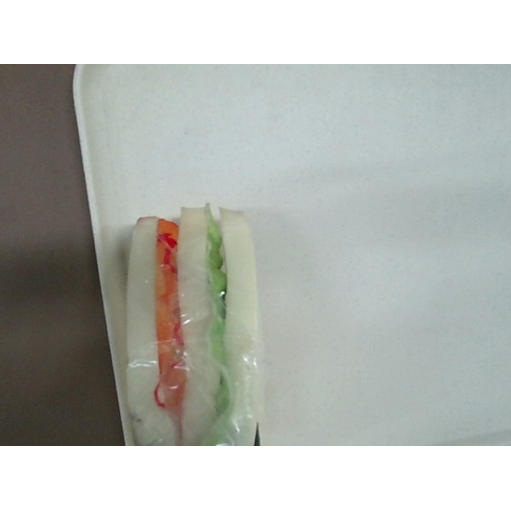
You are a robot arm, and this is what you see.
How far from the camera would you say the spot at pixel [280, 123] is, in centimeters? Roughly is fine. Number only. 22
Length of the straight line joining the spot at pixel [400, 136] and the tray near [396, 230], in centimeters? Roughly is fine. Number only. 5
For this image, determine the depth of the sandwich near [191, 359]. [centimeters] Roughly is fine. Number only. 13
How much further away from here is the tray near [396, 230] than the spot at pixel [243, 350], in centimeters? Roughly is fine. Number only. 10
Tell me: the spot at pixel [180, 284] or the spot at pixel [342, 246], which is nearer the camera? spot at pixel [180, 284]
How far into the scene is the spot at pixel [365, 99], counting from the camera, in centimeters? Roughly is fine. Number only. 22
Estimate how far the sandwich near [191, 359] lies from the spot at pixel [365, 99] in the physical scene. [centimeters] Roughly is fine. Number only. 17
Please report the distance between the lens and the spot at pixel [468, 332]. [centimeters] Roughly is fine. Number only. 25
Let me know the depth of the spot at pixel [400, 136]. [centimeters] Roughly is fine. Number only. 23
